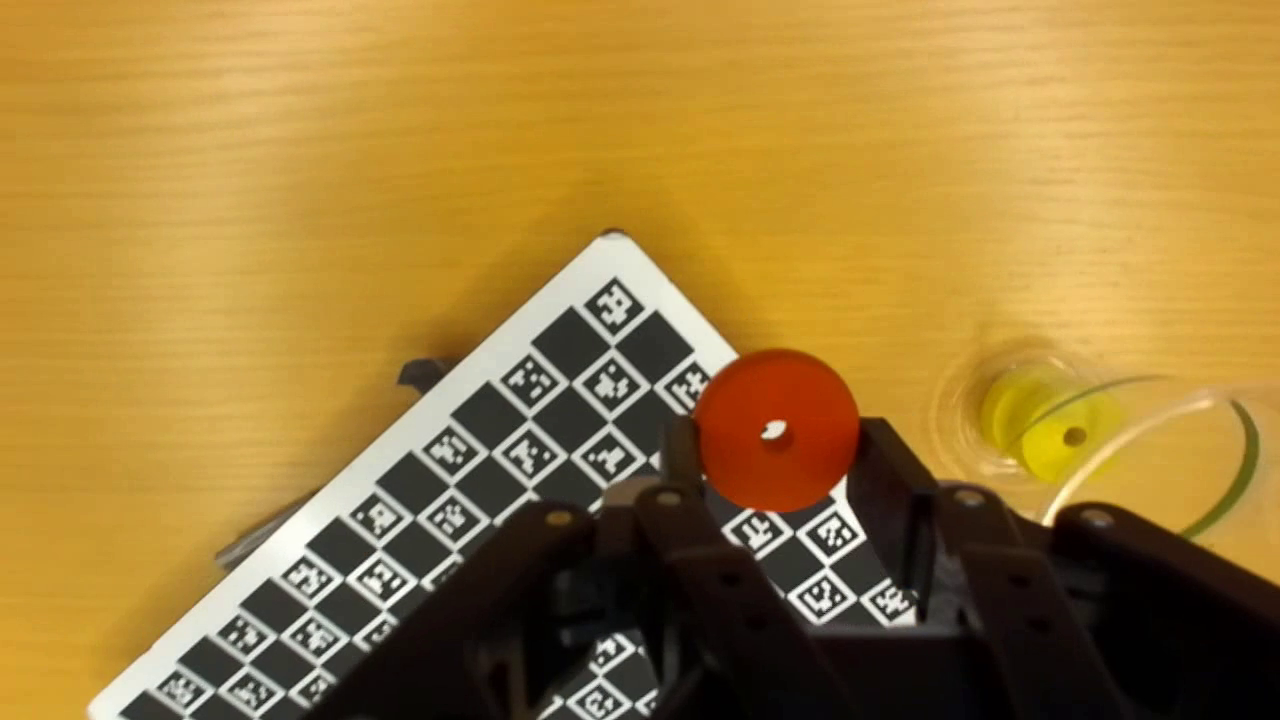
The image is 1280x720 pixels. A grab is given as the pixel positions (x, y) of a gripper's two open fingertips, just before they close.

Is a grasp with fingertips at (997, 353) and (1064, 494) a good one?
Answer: Yes

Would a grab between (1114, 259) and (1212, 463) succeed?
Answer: No

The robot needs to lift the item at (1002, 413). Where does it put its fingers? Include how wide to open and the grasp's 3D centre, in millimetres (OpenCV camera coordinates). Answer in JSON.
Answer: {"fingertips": [[1059, 332], [1105, 467]], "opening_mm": 56, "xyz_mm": [157, 13, 261]}

